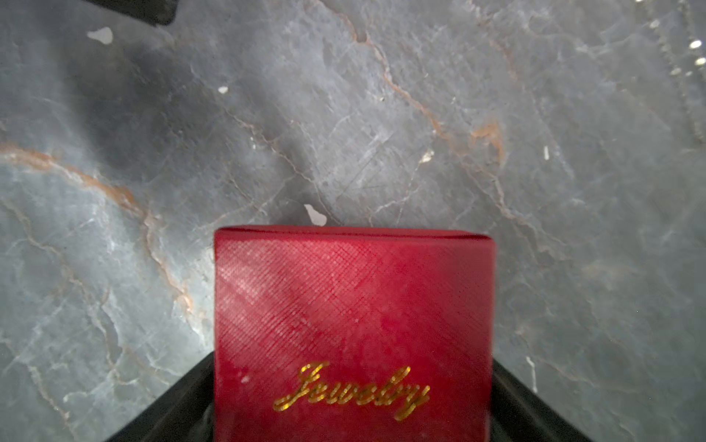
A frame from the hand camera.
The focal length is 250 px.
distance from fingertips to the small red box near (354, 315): 3 cm
